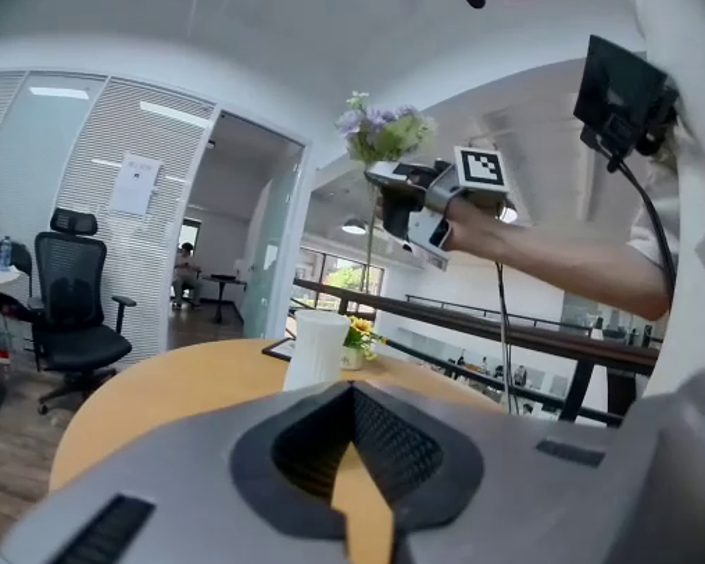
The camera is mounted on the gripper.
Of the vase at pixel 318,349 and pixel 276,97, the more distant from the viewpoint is pixel 276,97.
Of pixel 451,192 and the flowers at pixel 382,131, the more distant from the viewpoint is the flowers at pixel 382,131.
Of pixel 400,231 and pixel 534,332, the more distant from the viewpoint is pixel 534,332.
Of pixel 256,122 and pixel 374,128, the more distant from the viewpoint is pixel 256,122.
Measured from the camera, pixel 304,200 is one hundred eighty-three centimetres away.
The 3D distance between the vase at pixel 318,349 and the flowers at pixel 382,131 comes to thirty-two centimetres.
